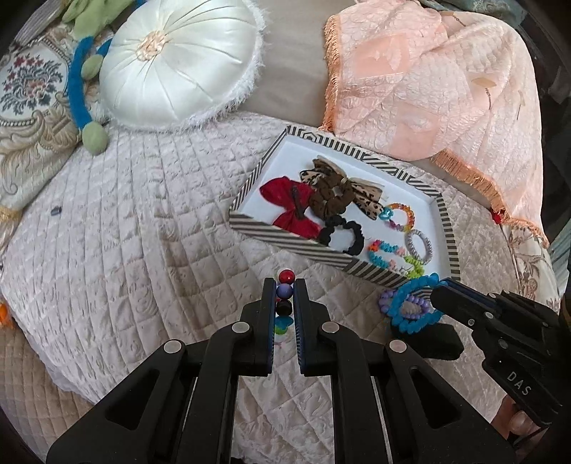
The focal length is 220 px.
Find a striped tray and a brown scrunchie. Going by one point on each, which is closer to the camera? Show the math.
Striped tray: pixel (292, 154), depth ≈ 36.9 cm
Brown scrunchie: pixel (326, 203), depth ≈ 28.6 cm
Comparison: 28.6 < 36.9
Closer: brown scrunchie
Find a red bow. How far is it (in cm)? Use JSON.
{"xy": [284, 192], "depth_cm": 29.0}
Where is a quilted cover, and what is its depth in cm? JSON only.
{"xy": [141, 261], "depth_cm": 21.4}
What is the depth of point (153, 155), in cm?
31.7
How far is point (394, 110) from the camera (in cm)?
38.6
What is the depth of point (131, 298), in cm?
18.9
